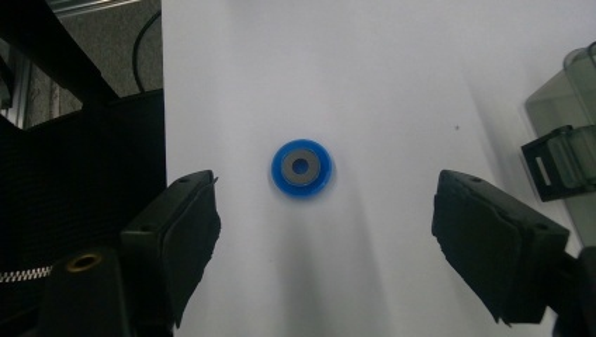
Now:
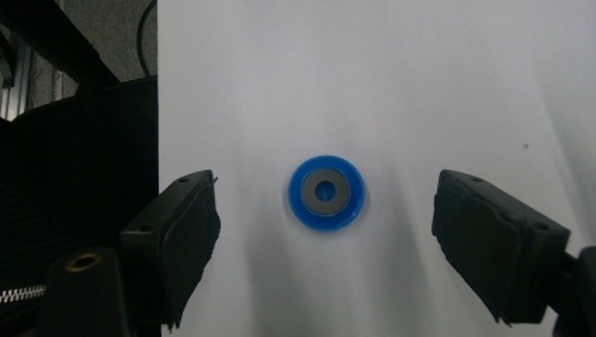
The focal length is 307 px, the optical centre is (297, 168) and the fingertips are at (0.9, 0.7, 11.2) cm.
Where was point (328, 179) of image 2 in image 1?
[302, 157]
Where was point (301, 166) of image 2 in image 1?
[282, 148]
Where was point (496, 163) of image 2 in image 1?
[434, 142]
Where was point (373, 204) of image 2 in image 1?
[339, 176]
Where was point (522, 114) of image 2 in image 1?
[453, 103]
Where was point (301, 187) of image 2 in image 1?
[281, 163]
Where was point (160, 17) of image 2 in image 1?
[164, 29]
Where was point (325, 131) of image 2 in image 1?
[300, 120]
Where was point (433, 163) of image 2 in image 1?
[385, 143]
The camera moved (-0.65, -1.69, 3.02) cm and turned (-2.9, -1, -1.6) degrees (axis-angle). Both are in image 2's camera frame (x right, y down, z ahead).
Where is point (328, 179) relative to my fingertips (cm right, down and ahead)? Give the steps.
Match in image 1: (302, 157)
Lens distortion: small
Without the rotation = (302, 157) rotated by (2.9, 1, 1.6) degrees = (308, 142)
Shift in y = 142 - 179 = -37 px
Pixels from centre = 142 - 168 = -26 px
Depth = (focal length · move down - pixels from centre · move ahead) / shift = (307 · (-1.69) - (-26) · 3.02) / (-37) = (-518.83 - (-78.52)) / (-37) = -440.31 / (-37) = 11.9 cm
Right of the camera = (x - centre x) · depth / focal length = (328 - 297) · 11.9 / 307 = 1.2 cm
Down from the camera = (y - centre y) · depth / focal length = (179 - 168) · 11.9 / 307 = 0.4 cm
From the fingertips = (right, down, depth) - fingertips = (1.2, 0.4, 11.9) - (0.9, 0.7, 11.2) = (0.3, -0.3, 0.7) cm
If I closed now, would that point be between the fingertips? maybe
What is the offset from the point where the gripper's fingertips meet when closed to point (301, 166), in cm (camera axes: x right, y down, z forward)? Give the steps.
Match in image 1: (282, 148)
Lens distortion: small
Without the rotation = (282, 148) rotated by (2.9, 1, 1.6) degrees = (288, 132)
Shift in y = 132 - 166 = -34 px
Pixels from centre = 132 - 168 = -36 px
Depth = (focal length · move down - pixels from centre · move ahead) / shift = (307 · (-1.69) - (-36) · 3.02) / (-34) = (-518.83 - (-108.72)) / (-34) = -410.11 / (-34) = 12.1 cm
Right of the camera = (x - centre x) · depth / focal length = (301 - 297) · 12.1 / 307 = 0.2 cm
Down from the camera = (y - centre y) · depth / focal length = (166 - 168) · 12.1 / 307 = -0.1 cm
From the fingertips = (right, down, depth) - fingertips = (0.2, -0.1, 12.1) - (0.9, 0.7, 11.2) = (-0.7, -0.8, 0.9) cm
If I closed now, would that point be between the fingertips? maybe
